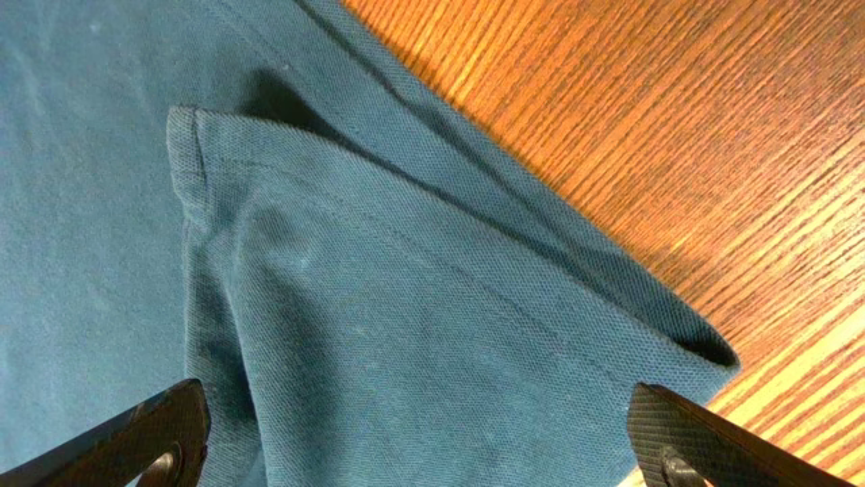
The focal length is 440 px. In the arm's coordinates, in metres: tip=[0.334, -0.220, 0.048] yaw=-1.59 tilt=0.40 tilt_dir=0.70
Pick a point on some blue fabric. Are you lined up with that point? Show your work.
Blue fabric: pixel (427, 326)
Spot straight below the gripper: (474, 324)
Gap right in the image ≈ -0.016 m
Gap up in the image ≈ -0.002 m
Image right, in the arm's axes = (cos(yaw), sin(yaw)) = (cos(-1.59), sin(-1.59)) = (-0.019, -1.000)
Image up, in the arm's axes = (-sin(yaw), cos(yaw)) = (1.000, -0.019)
Move = gap right × image right + gap up × image up = -0.016 × (-0.019, -1.000) + (-0.002) × (1.000, -0.019) = (-0.002, 0.016) m
New position = tip + move = (0.334, -0.220) + (-0.002, 0.016) = (0.332, -0.204) m
Length of the move = √((-0.002)² + 0.016²) = 0.016 m
Lined up (within 0.02 m)? 0.016 < 0.02, so yes
